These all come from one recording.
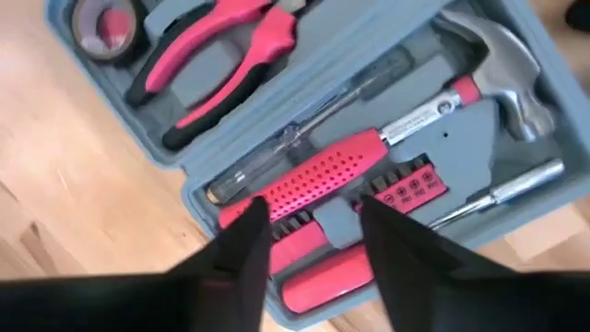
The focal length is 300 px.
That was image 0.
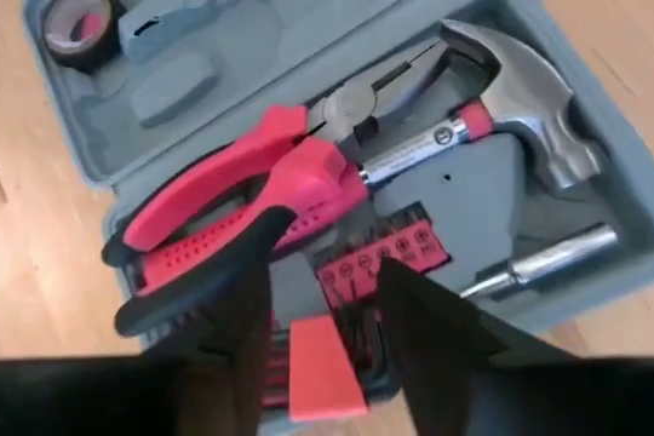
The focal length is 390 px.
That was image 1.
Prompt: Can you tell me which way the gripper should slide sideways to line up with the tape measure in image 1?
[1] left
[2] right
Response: [1] left

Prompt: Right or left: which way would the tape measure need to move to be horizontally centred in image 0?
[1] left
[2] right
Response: [2] right

